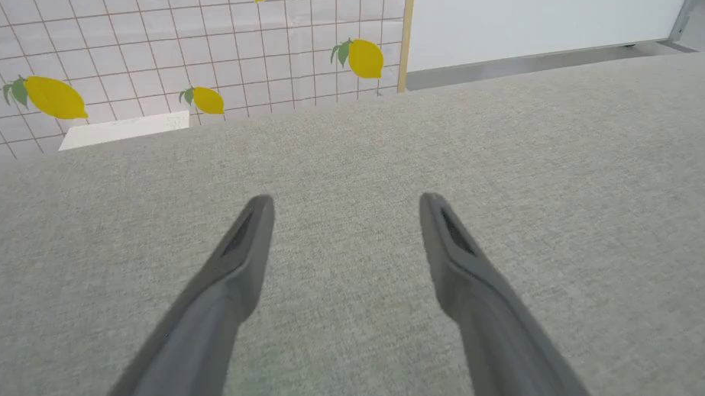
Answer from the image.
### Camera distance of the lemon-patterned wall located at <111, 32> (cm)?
58.8

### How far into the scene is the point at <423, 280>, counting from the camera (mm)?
150

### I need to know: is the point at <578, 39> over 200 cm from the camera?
Nope

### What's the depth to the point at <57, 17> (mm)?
547

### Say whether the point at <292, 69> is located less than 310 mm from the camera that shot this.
Nope

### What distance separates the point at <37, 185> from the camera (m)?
0.202

